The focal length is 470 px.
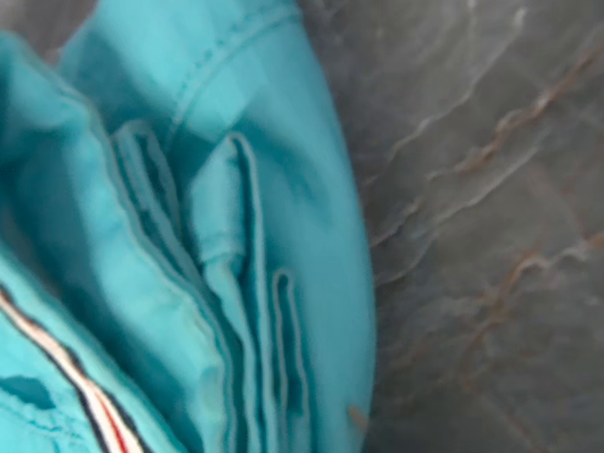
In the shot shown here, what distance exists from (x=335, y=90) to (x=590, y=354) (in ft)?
0.189

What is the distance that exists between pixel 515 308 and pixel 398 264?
0.066 ft

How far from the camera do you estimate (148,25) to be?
8.3cm

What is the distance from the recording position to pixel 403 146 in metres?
0.084

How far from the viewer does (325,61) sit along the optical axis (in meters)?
0.086

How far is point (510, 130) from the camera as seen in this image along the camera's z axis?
3.00 inches

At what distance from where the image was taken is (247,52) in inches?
3.17

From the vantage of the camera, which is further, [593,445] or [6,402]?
[6,402]

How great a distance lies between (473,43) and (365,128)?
1.9 cm

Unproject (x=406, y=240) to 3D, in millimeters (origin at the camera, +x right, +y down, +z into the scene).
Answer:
(18, 3, 86)

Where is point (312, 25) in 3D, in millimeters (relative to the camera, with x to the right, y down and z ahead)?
(1, -31, 86)

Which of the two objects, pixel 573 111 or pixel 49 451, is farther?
pixel 49 451

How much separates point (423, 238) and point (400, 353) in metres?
0.021

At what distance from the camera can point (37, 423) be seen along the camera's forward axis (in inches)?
4.12

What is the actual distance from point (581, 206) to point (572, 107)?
0.013 m

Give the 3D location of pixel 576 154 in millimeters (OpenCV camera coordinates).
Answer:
(39, -9, 73)

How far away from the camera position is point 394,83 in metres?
0.083

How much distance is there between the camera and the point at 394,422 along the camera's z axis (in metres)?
0.092

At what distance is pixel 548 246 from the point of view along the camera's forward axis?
2.99 inches

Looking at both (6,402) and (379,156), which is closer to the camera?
(379,156)

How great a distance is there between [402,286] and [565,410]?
32 millimetres
